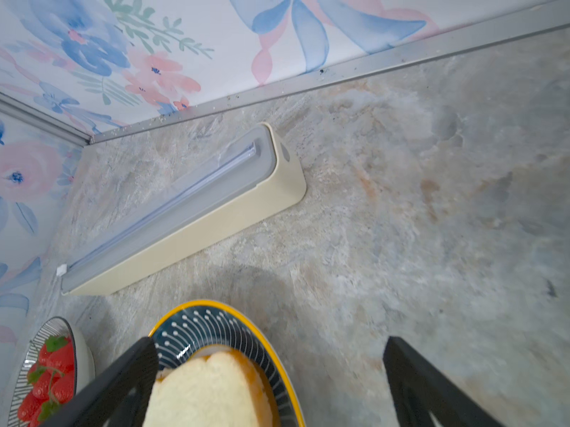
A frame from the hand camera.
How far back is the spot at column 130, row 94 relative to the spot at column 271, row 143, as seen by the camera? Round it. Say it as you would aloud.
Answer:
Twenty-one centimetres.
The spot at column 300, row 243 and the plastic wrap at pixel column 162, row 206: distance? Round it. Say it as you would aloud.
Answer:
Fourteen centimetres.
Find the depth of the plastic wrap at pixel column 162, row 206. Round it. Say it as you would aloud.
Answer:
Twenty-three centimetres.
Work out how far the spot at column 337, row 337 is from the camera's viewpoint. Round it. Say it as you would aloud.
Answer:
Nineteen centimetres.
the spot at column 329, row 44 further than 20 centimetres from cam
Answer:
Yes.
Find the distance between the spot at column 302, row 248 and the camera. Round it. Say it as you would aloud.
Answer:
Twenty-two centimetres.
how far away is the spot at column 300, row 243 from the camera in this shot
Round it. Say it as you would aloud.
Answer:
Twenty-two centimetres.
